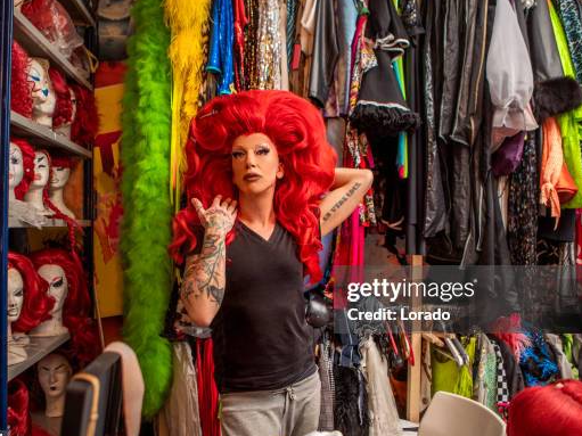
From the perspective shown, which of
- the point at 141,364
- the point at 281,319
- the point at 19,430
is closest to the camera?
the point at 281,319

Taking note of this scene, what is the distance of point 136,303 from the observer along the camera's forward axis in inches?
81.9

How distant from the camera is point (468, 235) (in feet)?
7.53

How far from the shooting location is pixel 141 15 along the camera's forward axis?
7.14 feet

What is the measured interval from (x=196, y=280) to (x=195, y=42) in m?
1.22

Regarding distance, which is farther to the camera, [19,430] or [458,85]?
[458,85]

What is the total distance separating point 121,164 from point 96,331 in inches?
35.0

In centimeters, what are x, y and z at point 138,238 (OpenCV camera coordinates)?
(-67, 9, 206)

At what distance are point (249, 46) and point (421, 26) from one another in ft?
2.76

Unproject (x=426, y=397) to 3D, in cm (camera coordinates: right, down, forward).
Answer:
(69, 92, 245)

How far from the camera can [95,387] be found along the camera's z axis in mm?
554

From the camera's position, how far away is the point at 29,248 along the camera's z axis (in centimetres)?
250

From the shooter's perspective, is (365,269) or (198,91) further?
(365,269)

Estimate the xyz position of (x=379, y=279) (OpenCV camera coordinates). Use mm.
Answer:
(456, 317, 2458)

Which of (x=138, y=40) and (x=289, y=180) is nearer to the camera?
(x=289, y=180)

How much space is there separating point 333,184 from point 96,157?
5.02ft

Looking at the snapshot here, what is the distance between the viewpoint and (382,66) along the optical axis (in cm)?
218

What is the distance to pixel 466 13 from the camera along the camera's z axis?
7.58ft

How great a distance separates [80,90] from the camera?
2.45 m

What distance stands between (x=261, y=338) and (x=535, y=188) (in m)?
1.69

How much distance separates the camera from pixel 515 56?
2.25m

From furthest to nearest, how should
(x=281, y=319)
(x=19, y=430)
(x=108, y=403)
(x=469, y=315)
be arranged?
(x=469, y=315)
(x=19, y=430)
(x=281, y=319)
(x=108, y=403)

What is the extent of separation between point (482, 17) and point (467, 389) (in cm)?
177
